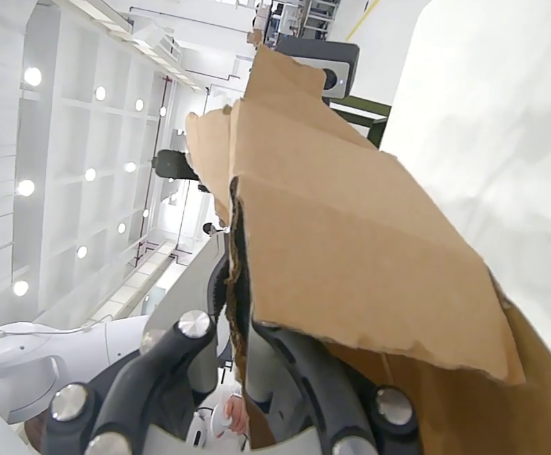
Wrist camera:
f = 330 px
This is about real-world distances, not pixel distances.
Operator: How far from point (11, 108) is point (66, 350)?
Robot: 479.4 centimeters
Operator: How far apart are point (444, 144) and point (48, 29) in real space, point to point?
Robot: 530.0 centimeters
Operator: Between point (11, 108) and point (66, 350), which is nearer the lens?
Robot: point (66, 350)
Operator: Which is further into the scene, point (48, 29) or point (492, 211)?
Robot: point (48, 29)
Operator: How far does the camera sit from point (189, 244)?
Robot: 641.9 centimeters
